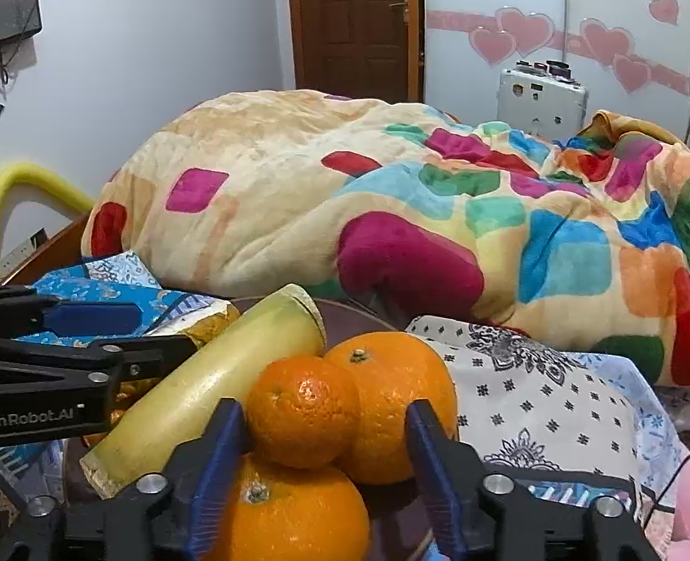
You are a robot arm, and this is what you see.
How far away does the small orange seen at 301,411 sit from the point where this was shot? Answer: 10.5 cm
how far is the small orange seen at 301,411 from the point at 564,348 in real life Answer: 34.9 cm
What's the camera depth reading for the point at 500,166? Answer: 71.9 cm
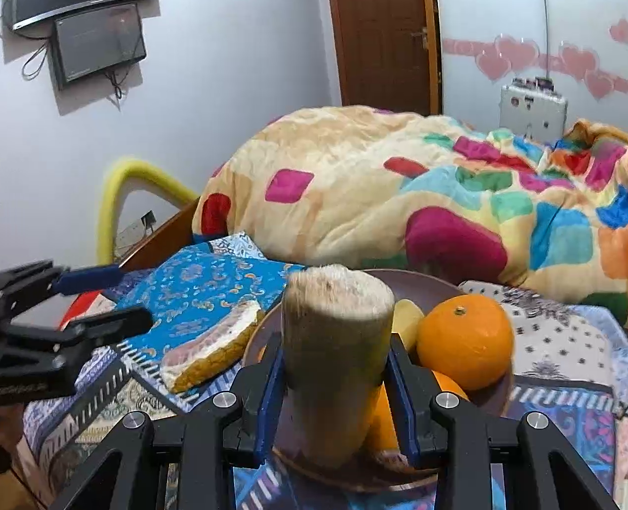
How far away does the thick yellowish cut stalk seen at 336,367 sit from the point where this was shot? Answer: 8.6 cm
how far is the thick yellowish cut stalk seen at 336,367 from the point at 172,31 in real life Answer: 161.6 cm
What's the camera depth reading for the point at 277,100? Answer: 190.4 cm
